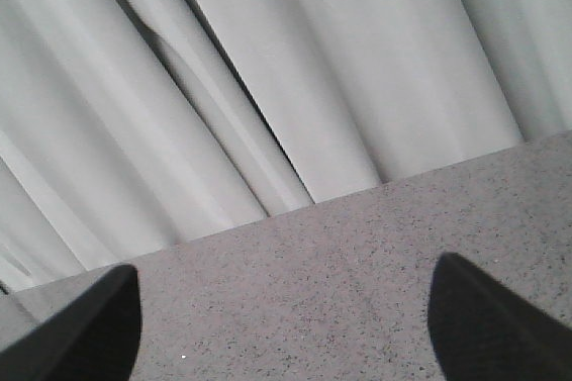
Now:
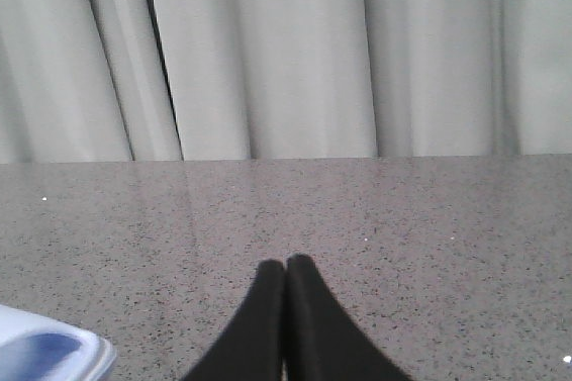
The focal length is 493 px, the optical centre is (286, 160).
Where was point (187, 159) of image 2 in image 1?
[318, 201]
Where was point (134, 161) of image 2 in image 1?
[270, 217]
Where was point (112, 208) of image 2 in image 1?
[269, 286]
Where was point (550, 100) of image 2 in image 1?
out of view
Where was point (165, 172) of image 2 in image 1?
[302, 225]
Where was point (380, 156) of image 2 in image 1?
[527, 140]
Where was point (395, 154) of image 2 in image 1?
[545, 133]
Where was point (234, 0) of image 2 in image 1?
[312, 34]
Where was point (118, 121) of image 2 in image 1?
[241, 185]
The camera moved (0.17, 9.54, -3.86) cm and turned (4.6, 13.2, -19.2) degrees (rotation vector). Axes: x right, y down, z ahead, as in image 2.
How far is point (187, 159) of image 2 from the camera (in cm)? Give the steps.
Same point in image 1: (318, 201)
Lens distortion: small
With the camera's turn undone = (318, 201) rotated by (-4.6, -13.2, 19.2) degrees = (183, 231)
Shift in y = 231 − 159 = 72 px
Pixels from centre = 231 − 160 = 71 px
Depth = (focal length × move down − pixels from centre × move ahead) ÷ shift = (493 × 9.54 − 71 × (-3.86)) ÷ 72 = (4703.22 − (-274.06)) ÷ 72 = 4977.28 ÷ 72 = 69.1 cm
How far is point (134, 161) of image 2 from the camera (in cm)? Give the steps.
Same point in image 1: (270, 217)
Lens distortion: small
With the camera's turn undone = (270, 217) rotated by (-4.6, -13.2, 19.2) degrees = (129, 232)
Shift in y = 232 − 161 = 71 px
Pixels from centre = 232 − 160 = 72 px
Depth = (focal length × move down − pixels from centre × move ahead) ÷ shift = (493 × 9.54 − 72 × (-3.86)) ÷ 71 = (4703.22 − (-277.92)) ÷ 71 = 4981.14 ÷ 71 = 70.2 cm
